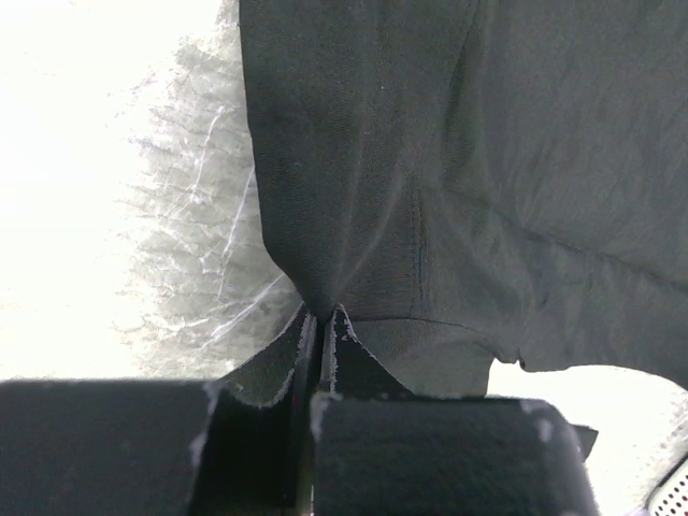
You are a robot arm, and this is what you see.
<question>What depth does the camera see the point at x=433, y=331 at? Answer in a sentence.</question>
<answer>In this image, the depth of the point at x=433, y=331 is roughly 26.3 centimeters.</answer>
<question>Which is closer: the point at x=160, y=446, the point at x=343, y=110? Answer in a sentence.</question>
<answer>Checking the point at x=160, y=446 against the point at x=343, y=110, the one with less depth is the point at x=160, y=446.</answer>
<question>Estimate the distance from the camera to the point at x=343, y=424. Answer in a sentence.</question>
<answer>Judging by eye, the point at x=343, y=424 is 3.1 centimeters from the camera.</answer>
